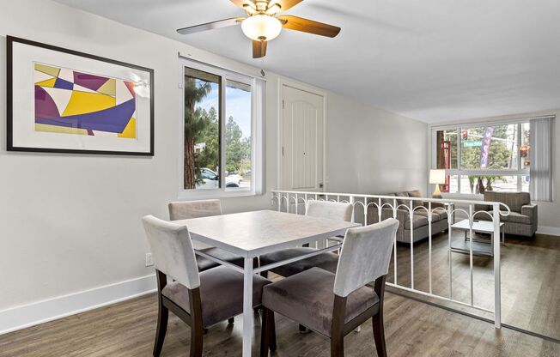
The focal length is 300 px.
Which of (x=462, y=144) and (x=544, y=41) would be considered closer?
(x=544, y=41)

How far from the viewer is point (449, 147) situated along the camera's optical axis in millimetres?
7023

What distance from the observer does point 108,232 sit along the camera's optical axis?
2461 mm

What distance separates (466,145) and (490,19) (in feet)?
16.6

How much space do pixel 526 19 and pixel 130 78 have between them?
3176mm

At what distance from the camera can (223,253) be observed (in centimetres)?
220

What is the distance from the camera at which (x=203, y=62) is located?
3.04 meters

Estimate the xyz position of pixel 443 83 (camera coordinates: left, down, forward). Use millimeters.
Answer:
(-2181, -1265, 4055)

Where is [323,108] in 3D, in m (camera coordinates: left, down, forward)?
(-0.63, -1.01, 4.39)

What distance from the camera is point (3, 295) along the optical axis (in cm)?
202

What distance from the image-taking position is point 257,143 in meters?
3.58

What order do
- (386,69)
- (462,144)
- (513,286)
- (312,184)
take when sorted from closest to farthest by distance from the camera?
(513,286)
(386,69)
(312,184)
(462,144)

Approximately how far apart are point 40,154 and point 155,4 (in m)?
1.35

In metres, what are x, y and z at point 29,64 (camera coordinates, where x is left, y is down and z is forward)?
(1.71, -0.78, 2.08)

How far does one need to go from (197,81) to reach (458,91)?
3688mm

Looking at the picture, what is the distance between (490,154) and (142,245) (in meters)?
6.85

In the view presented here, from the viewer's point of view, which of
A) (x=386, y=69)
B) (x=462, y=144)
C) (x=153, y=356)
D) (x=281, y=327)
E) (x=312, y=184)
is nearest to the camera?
(x=153, y=356)

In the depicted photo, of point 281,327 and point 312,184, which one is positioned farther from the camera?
point 312,184

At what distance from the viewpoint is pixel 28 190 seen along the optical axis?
2105 millimetres

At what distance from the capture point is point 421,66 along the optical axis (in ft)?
11.2

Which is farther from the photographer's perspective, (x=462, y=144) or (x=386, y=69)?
(x=462, y=144)

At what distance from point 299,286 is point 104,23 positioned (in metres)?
2.48

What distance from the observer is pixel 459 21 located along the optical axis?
2.38 meters
